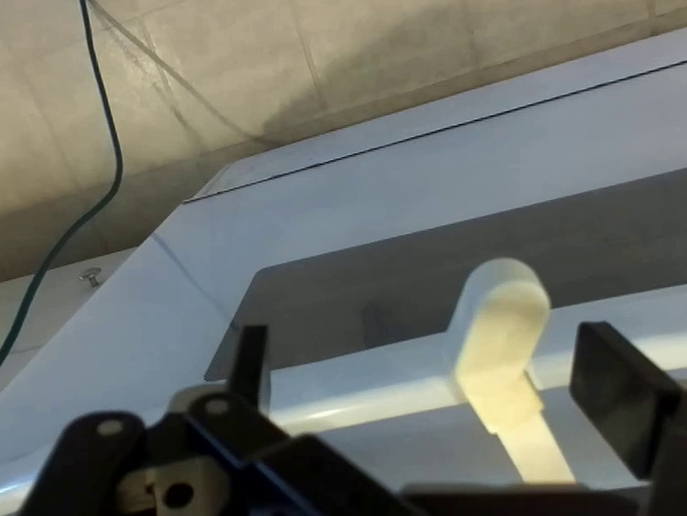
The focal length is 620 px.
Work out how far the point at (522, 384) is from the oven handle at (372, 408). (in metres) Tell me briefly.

Around 0.070 m.

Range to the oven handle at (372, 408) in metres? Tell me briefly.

That's 0.212 m.

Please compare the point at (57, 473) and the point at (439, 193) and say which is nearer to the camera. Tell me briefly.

the point at (57, 473)

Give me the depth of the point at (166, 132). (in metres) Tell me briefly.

It's about 1.028 m away.

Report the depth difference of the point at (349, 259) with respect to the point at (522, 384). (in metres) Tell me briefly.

Depth difference is 0.296 m.

